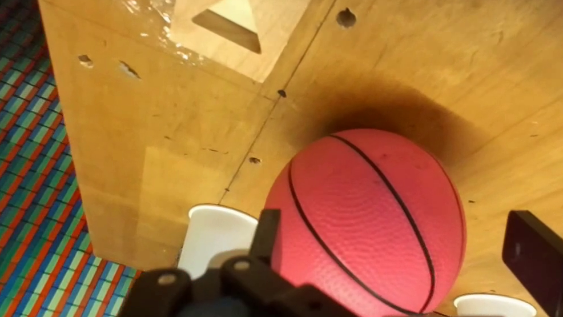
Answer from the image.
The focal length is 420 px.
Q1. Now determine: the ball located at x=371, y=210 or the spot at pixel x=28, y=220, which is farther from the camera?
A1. the spot at pixel x=28, y=220

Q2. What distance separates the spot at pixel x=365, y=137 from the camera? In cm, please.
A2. roughly 21.8 centimeters

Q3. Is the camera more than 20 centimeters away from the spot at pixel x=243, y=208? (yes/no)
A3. yes

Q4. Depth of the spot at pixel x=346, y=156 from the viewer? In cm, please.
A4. roughly 20.9 centimeters

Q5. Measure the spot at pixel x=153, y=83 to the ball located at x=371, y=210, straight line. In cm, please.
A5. roughly 16.9 centimeters

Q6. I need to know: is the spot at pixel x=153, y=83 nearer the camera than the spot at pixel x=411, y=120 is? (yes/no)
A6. no

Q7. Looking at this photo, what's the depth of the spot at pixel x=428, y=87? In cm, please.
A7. roughly 21.9 centimeters

